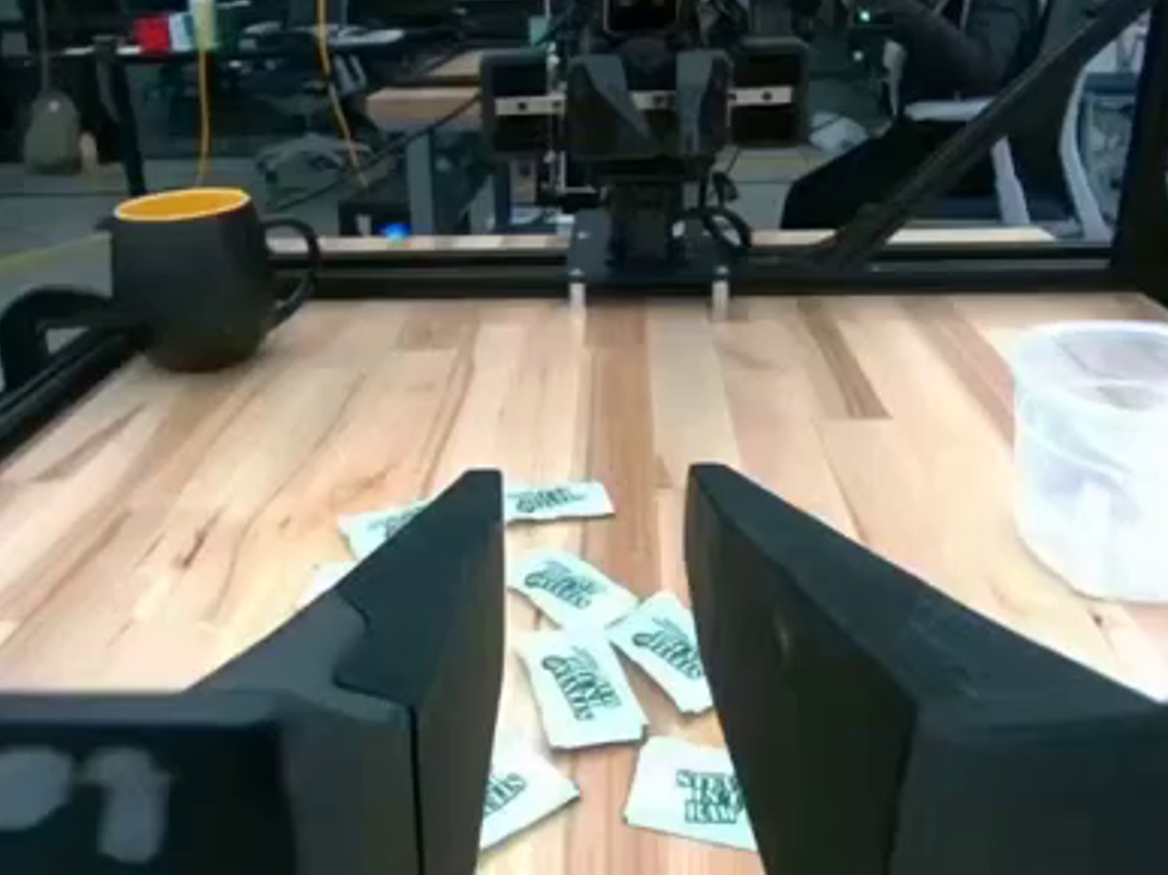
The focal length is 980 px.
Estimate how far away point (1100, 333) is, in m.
0.419
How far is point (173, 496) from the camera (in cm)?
49.1
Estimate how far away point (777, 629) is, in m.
0.079
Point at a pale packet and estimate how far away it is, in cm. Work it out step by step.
Location: (584, 698)
Endpoints: (538, 702), (624, 674)
Size in pixels = sqrt((624 - 538)**2 + (702 - 674)**2) = 90 px
Real size ~ 3.3 cm
Distance from the camera = focal length * real size / size in pixels = 980 * 3.3 / 90 = 35.9 cm
